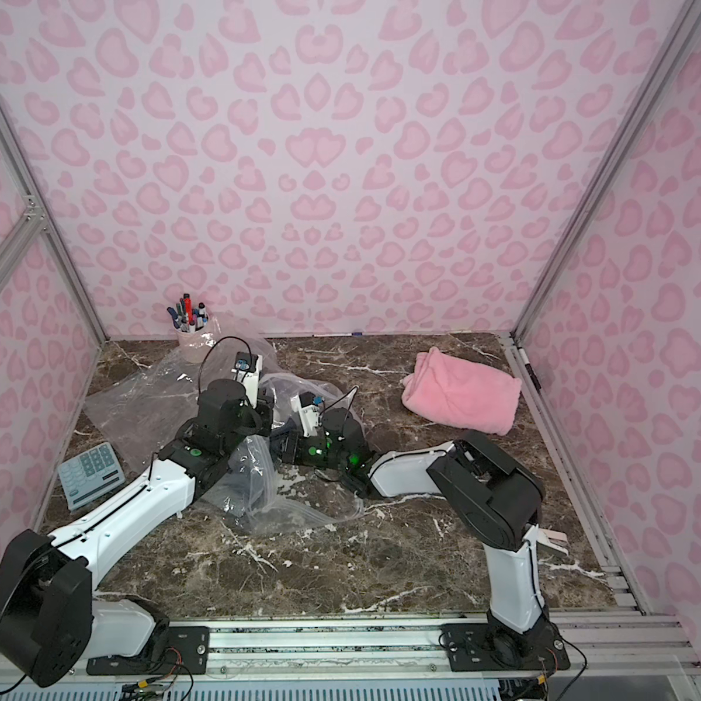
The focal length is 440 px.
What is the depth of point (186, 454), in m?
0.61
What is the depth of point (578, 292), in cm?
104.1
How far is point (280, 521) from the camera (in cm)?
90.1
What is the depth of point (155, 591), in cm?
81.6
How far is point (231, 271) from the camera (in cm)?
111.2
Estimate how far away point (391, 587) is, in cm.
81.6
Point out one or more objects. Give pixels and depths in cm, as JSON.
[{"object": "pink fluffy blanket", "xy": [451, 391], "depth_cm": 106.2}, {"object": "pink pen cup", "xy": [195, 346], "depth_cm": 109.3}]
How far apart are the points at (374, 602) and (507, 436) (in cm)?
49.5
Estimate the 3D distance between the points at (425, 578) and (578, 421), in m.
0.56
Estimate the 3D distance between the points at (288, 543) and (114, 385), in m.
0.58
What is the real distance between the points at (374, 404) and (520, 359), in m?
0.46
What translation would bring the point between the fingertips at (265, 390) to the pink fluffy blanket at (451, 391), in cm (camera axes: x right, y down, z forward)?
44.0, 1.0, 22.1
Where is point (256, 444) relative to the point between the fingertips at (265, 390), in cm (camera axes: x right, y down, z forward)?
-1.4, 9.8, -3.8
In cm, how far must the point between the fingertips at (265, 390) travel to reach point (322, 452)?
16.0
